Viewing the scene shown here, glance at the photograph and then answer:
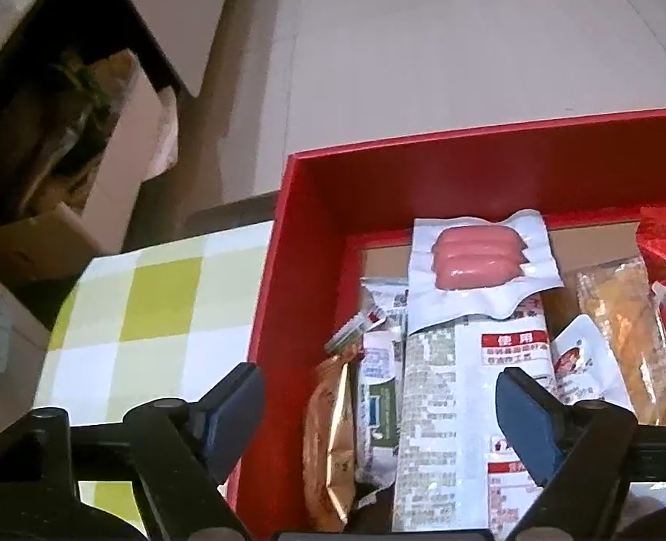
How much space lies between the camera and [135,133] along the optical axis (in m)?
0.614

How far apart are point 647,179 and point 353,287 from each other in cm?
16.0

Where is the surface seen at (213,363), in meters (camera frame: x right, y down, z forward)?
(-0.067, 0.051, 0.301)

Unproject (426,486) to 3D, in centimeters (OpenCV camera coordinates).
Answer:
(2.9, 7.0, 16.8)

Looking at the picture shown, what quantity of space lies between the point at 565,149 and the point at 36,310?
0.560 m

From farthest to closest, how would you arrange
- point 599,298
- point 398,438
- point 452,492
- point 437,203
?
point 437,203, point 599,298, point 398,438, point 452,492

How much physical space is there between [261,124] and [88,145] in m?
0.307

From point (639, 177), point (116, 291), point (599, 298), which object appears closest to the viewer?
point (599, 298)

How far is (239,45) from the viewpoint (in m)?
0.989

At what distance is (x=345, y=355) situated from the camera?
218 millimetres

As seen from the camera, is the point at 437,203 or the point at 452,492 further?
the point at 437,203

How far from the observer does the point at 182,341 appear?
0.316 metres

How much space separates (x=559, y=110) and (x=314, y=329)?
56.5 cm

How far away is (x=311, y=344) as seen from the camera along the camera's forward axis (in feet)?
0.814

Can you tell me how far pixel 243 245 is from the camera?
0.342m

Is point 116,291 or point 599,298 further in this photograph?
point 116,291

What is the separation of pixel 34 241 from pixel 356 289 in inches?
15.52

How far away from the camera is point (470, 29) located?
0.811m

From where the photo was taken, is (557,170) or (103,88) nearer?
(557,170)

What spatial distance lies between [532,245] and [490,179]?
0.038m

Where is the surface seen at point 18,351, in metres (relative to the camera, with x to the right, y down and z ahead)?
(-0.287, 0.075, 0.445)

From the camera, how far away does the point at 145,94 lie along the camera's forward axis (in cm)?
64.4

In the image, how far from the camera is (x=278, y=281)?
23.3 cm
